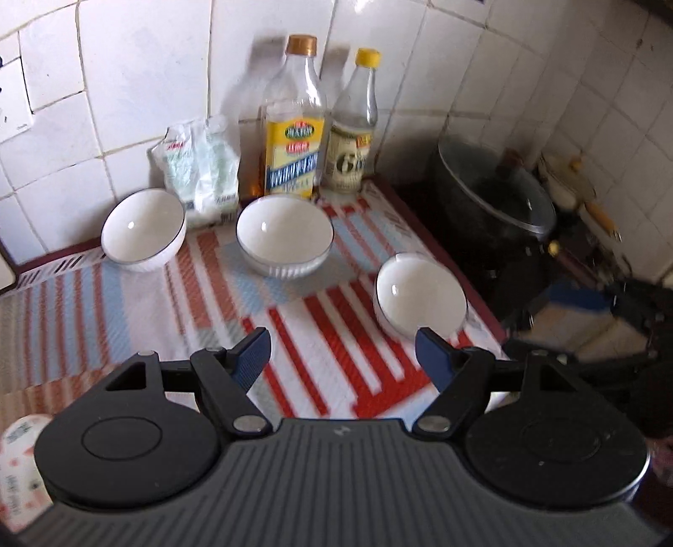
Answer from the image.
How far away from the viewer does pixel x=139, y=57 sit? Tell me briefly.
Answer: 9.4 inches, roughly.
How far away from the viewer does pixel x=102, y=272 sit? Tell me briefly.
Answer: 13.5 inches, roughly.
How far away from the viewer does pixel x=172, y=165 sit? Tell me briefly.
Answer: 13.7 inches, roughly.
